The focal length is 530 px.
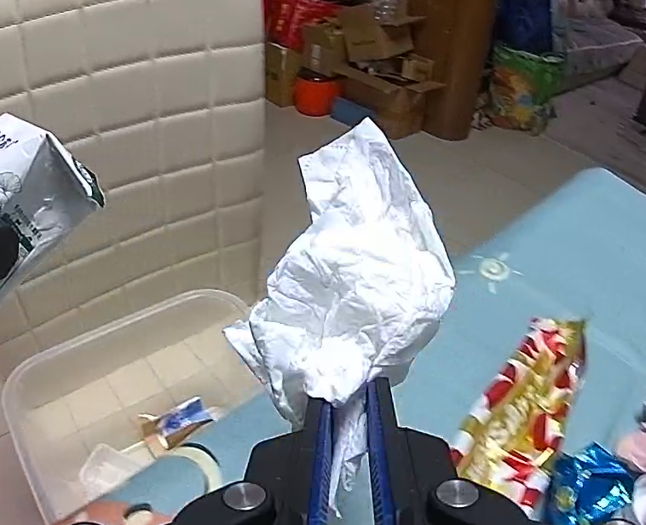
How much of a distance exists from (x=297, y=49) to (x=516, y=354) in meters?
2.285

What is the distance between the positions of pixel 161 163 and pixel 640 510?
0.530 metres

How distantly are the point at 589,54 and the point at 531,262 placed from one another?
11.244 feet

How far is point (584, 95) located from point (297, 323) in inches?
147.75

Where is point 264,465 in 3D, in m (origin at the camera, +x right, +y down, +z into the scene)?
(-0.011, 0.037, 0.091)

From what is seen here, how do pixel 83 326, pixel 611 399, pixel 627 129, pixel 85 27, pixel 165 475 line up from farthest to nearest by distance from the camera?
pixel 627 129, pixel 83 326, pixel 85 27, pixel 611 399, pixel 165 475

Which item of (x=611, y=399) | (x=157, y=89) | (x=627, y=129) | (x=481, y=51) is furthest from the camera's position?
(x=627, y=129)

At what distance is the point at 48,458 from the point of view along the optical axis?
1.744 ft

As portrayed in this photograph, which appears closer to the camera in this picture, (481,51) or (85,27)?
(85,27)

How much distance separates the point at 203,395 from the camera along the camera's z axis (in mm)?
642

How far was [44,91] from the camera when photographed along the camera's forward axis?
0.423 meters

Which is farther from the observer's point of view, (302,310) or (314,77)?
(314,77)

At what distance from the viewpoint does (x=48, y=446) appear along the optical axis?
1.786ft

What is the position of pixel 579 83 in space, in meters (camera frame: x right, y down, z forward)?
(1.782, -1.259, 3.197)

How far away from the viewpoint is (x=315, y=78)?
91.82 inches

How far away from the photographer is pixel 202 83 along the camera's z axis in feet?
1.713

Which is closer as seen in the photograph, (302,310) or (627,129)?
(302,310)

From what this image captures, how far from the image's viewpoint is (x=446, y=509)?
2.90 inches

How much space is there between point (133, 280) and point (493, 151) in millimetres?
2057

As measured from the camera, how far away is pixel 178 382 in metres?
0.655

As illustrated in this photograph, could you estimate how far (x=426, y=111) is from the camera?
7.613 ft

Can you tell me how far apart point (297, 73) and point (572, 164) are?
1397 millimetres

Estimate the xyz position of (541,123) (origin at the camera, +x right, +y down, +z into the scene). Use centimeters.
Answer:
(114.1, -73.4, 251.7)
